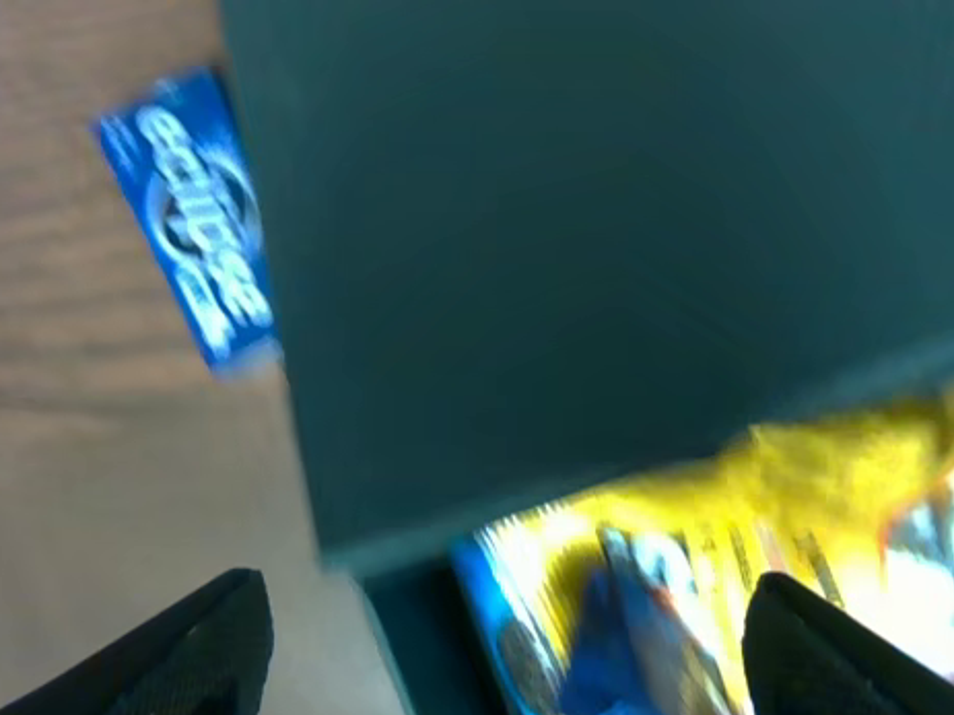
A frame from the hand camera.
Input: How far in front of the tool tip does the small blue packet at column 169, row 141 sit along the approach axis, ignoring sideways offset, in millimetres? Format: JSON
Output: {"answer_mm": 118}
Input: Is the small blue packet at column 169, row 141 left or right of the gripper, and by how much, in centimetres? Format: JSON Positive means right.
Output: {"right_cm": -8.9}
